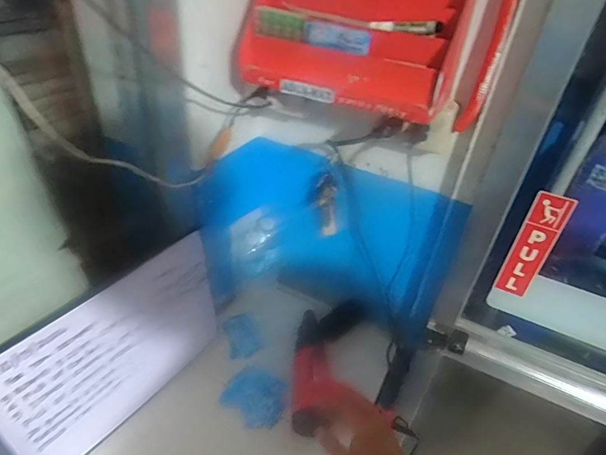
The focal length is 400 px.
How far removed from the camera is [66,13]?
64.1 centimetres

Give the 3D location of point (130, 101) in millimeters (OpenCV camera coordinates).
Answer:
(-286, -209, 671)

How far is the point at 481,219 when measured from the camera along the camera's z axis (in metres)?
0.66

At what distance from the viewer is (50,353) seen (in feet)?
1.84

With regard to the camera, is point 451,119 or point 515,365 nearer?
point 451,119

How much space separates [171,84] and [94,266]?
0.39m

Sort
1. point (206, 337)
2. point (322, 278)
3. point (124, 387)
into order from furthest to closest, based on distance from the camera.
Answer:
point (322, 278) → point (206, 337) → point (124, 387)

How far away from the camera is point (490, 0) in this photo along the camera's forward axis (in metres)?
0.55

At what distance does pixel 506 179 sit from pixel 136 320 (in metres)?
0.64

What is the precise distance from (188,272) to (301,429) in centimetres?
34.8

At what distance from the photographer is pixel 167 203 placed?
0.72 m

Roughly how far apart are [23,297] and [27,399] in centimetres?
14.8

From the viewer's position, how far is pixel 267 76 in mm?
623

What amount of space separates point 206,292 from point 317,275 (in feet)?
0.87

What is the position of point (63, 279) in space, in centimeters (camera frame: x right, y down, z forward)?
(-33.9, 7.4, 57.1)

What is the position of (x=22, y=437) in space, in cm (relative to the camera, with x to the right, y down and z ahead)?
(-39.0, 29.2, 56.2)

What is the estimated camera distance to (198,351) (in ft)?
2.70

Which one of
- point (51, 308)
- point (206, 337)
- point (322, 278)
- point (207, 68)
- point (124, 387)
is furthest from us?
point (322, 278)

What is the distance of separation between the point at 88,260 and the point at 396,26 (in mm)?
675

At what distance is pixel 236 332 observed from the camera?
906 mm

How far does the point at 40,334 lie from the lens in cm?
54.2

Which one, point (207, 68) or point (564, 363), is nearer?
point (207, 68)

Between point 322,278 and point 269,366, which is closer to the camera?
point 269,366
